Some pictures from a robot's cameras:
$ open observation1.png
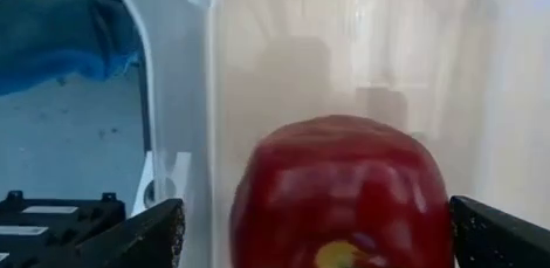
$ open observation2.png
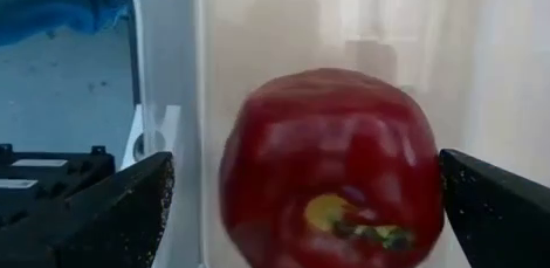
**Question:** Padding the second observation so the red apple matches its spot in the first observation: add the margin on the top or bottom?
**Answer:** Top.

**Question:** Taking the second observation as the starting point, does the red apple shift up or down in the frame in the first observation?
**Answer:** Down.

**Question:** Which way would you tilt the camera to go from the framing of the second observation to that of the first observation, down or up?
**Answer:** Up.

